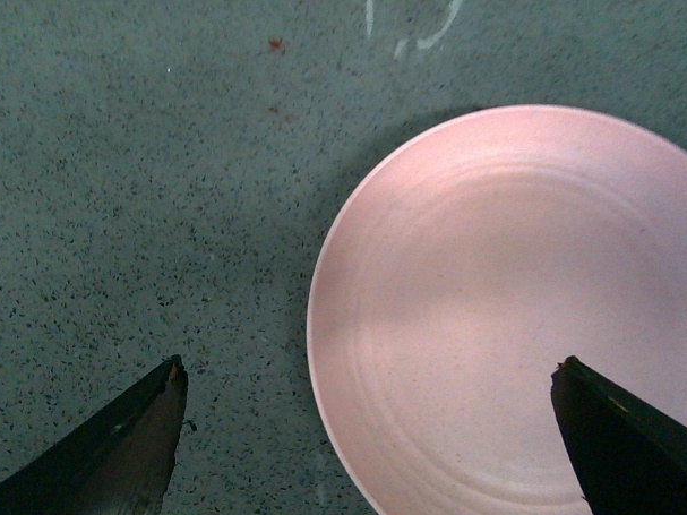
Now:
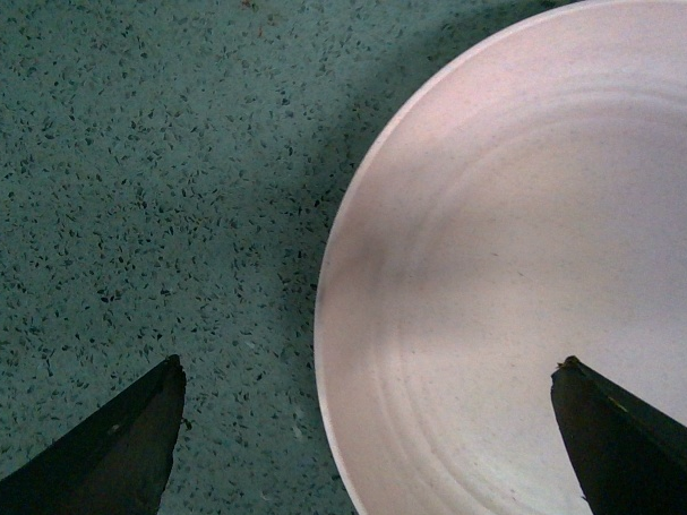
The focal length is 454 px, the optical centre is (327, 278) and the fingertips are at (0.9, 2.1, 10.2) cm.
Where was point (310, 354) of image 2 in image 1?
[305, 345]
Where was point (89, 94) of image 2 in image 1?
[163, 166]
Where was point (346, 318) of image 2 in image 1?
[331, 316]
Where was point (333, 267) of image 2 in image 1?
[321, 278]
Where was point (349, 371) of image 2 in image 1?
[332, 355]
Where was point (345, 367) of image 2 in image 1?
[330, 351]
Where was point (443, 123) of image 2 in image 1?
[401, 185]
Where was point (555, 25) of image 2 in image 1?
[478, 121]
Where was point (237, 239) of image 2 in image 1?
[257, 264]
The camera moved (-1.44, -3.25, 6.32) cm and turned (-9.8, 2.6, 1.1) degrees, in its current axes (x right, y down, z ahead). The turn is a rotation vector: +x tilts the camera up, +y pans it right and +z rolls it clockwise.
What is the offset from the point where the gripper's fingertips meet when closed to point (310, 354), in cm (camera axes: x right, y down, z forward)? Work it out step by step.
Match in image 1: (305, 345)
Lens distortion: small
With the camera's turn undone = (305, 345) rotated by (9.8, -2.6, -1.1) degrees = (285, 268)
Disparity in y = 268 - 354 = -86 px
Pixels from centre = 268 - 278 = -10 px
Depth = (focal length * move down - pixels from centre * move ahead) / disparity = (454 * (-3.25) - (-10) * 6.32) / (-86) = (-1475.5 - (-63.2)) / (-86) = -1412.3 / (-86) = 16.4 cm
Right of the camera = (x - centre x) * depth / focal length = (310 - 327) * 16.4 / 454 = -0.6 cm
Down from the camera = (y - centre y) * depth / focal length = (354 - 278) * 16.4 / 454 = 2.7 cm
From the fingertips = (right, down, depth) - fingertips = (-0.6, 2.7, 16.4) - (0.9, 2.1, 10.2) = (-1.5, 0.6, 6.2) cm
If I closed now, would that point be between the fingertips? no
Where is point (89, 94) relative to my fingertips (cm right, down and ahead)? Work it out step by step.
Match in image 1: (163, 166)
Lens distortion: small
With the camera's turn undone = (163, 166) rotated by (9.8, -2.6, -1.1) degrees = (125, 80)
Disparity in x = 125 - 89 = 36 px
Pixels from centre = 125 - 327 = -202 px
Depth = (focal length * move right - pixels from centre * move ahead) / disparity = (454 * (-1.44) - (-202) * 6.32) / 36 = (-653.76 - (-1276.64)) / 36 = 622.88 / 36 = 17.3 cm
Right of the camera = (x - centre x) * depth / focal length = (89 - 327) * 17.3 / 454 = -9.1 cm
Down from the camera = (y - centre y) * depth / focal length = (94 - 278) * 17.3 / 454 = -7.0 cm
From the fingertips = (right, down, depth) - fingertips = (-9.1, -7.0, 17.3) - (0.9, 2.1, 10.2) = (-10.0, -9.1, 7.1) cm
If I closed now, would that point be between the fingertips? no
